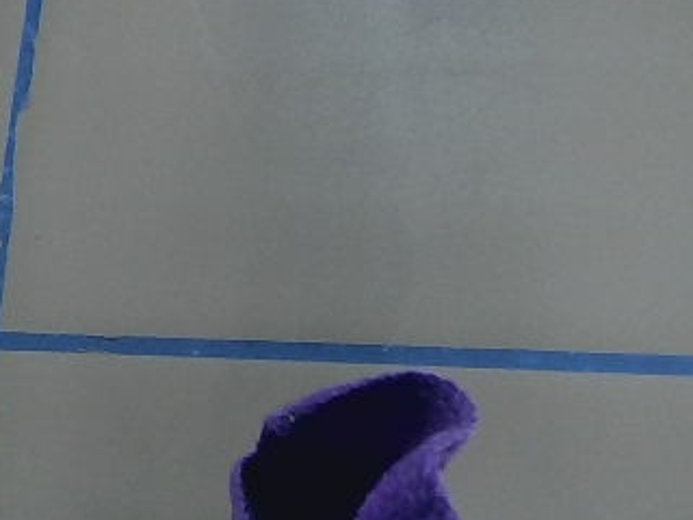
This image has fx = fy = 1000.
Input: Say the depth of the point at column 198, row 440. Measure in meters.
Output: Close to 0.500 m.
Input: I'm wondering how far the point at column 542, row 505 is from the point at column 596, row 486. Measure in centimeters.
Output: Roughly 2.7 cm.
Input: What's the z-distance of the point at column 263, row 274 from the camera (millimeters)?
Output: Around 519 mm.
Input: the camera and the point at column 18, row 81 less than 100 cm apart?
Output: Yes
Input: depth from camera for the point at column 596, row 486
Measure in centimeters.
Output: About 48.7 cm.
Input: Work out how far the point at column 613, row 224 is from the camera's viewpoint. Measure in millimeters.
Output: Roughly 518 mm from the viewpoint.
